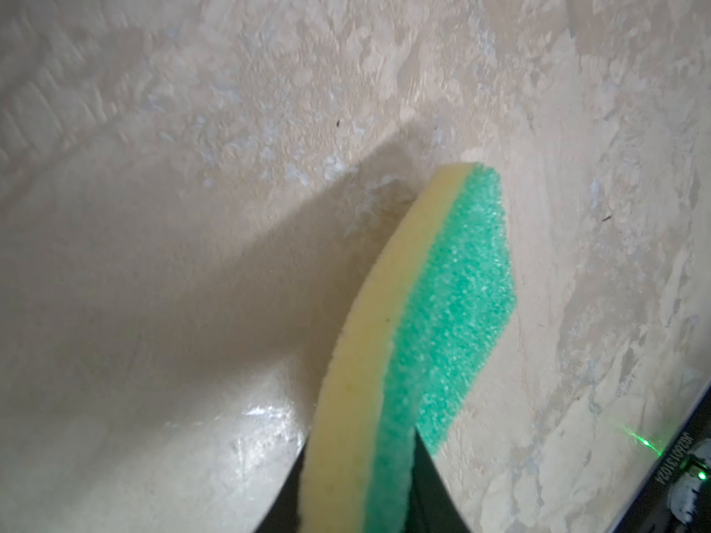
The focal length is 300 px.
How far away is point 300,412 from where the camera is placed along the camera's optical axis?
11.7cm

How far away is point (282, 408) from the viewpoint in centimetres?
11.5

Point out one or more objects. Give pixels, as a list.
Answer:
- green-and-yellow sponge (453, 285)

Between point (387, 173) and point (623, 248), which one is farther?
point (623, 248)

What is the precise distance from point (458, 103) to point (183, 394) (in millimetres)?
146

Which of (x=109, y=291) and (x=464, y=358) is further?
(x=464, y=358)

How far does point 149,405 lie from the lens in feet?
0.332

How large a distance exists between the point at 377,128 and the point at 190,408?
114 mm

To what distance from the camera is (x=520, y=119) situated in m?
0.133

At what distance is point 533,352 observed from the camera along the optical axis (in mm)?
161

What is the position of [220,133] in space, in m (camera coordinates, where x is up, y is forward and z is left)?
(0.039, 0.094, 0.042)

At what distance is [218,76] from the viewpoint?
0.091 m

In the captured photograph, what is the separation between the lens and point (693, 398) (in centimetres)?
23.0

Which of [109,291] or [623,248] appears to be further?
[623,248]

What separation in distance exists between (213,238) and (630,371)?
0.262 metres

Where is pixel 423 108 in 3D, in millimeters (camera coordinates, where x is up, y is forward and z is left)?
(59, 116, -27)

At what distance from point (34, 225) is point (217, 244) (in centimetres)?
4.5

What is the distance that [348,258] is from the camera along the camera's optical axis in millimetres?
114
